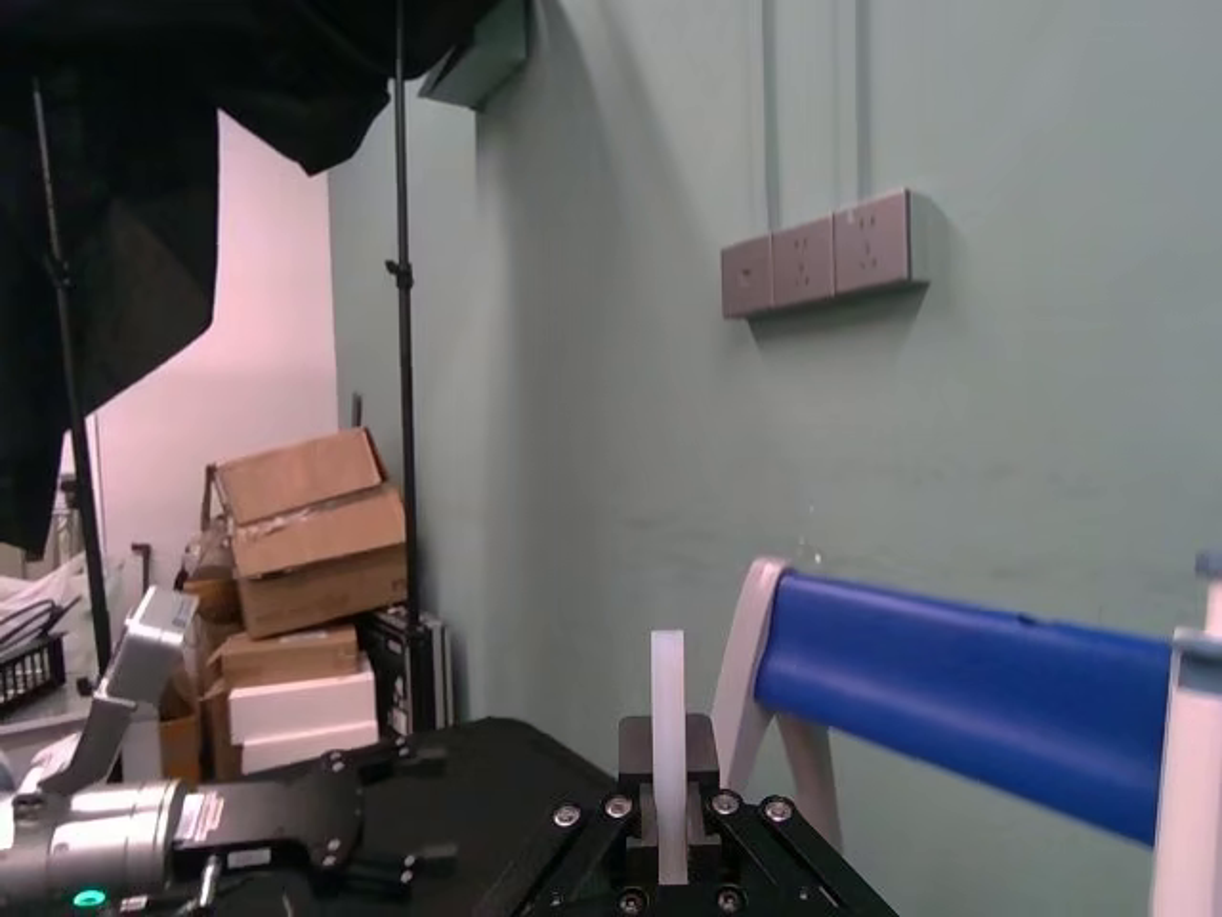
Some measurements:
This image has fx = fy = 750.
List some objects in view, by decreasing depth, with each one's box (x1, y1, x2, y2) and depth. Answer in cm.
- brown cardboard box: [158, 667, 200, 785], 207.4 cm
- brown cardboard box: [202, 680, 242, 781], 192.6 cm
- brown cardboard box: [216, 430, 409, 638], 176.3 cm
- brown cardboard box: [216, 625, 359, 688], 166.0 cm
- white box: [229, 657, 376, 745], 161.5 cm
- white box: [241, 718, 378, 774], 159.5 cm
- black tripod stand: [386, 0, 439, 734], 147.2 cm
- black basket: [0, 634, 65, 716], 111.2 cm
- black cloth: [0, 0, 496, 550], 110.1 cm
- black cloth: [218, 718, 615, 917], 74.1 cm
- wall power socket: [722, 189, 932, 319], 73.1 cm
- blue and white rack: [712, 556, 1222, 917], 26.1 cm

